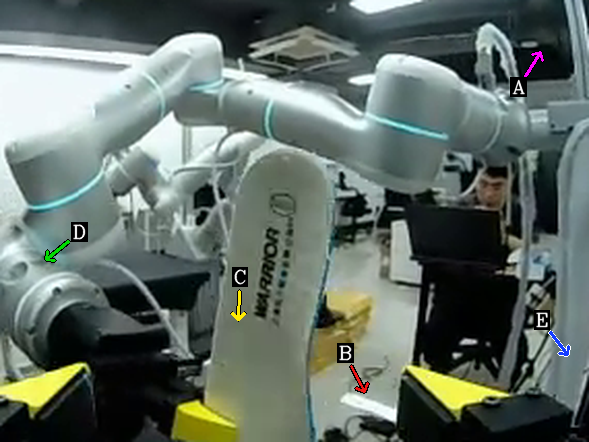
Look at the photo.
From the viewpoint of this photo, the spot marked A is 15.1 ft away.
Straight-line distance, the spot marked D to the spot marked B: 6.6 ft.
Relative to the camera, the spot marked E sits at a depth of 2.5 ft.
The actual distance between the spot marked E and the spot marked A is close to 16.9 ft.
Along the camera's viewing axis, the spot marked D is 1.3 ft out.
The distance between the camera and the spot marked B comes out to 6.9 ft.
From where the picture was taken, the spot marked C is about 0.8 ft away.
